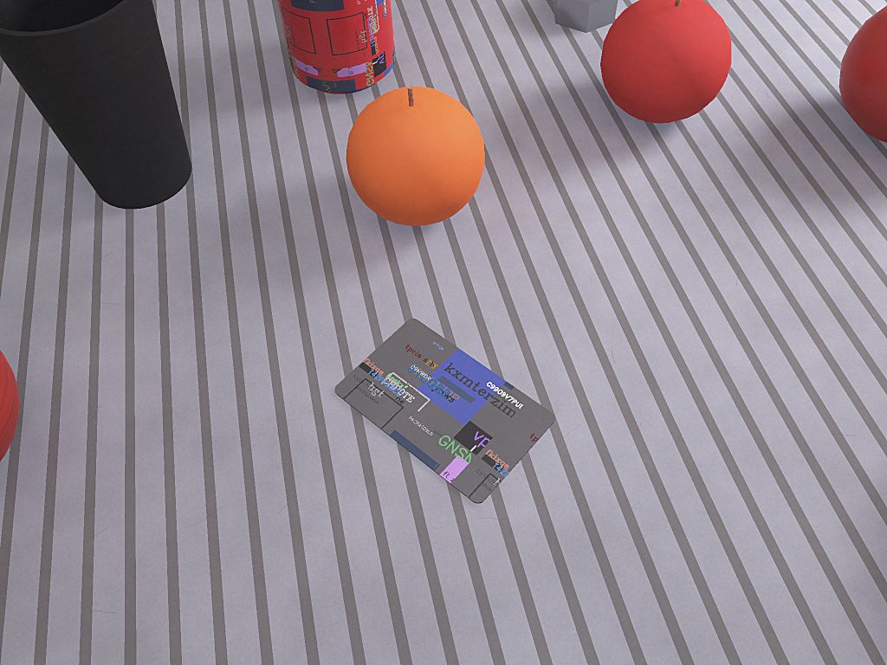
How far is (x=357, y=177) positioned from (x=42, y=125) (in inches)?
8.77

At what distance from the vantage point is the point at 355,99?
1.563 feet

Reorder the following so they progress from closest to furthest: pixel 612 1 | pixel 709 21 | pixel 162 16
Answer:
pixel 709 21 → pixel 612 1 → pixel 162 16

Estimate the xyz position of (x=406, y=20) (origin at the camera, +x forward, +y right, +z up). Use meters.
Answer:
(0.523, -0.024, 0.207)

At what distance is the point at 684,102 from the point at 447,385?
20.4cm

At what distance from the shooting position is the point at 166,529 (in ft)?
1.046

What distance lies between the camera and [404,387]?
1.162ft

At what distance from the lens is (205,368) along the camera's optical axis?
364 mm

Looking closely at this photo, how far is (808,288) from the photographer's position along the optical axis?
381mm

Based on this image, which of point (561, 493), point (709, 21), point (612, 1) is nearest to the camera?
point (561, 493)

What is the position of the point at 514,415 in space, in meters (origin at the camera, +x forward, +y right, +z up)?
(0.344, 0.031, -0.036)

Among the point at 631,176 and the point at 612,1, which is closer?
the point at 631,176

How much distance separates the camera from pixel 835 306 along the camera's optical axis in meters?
0.374

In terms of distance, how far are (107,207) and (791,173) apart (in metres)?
0.372

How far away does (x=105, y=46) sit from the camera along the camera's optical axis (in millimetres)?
344

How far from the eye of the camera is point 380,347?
0.367 metres

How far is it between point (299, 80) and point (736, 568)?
0.361m

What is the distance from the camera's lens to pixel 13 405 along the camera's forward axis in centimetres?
31.8

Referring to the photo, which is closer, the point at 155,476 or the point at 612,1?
the point at 155,476

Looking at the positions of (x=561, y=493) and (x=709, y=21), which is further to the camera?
(x=709, y=21)

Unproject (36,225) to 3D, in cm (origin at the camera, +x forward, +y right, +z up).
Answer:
(42.2, -21.8, 5.7)

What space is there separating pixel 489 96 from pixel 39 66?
24.4 cm
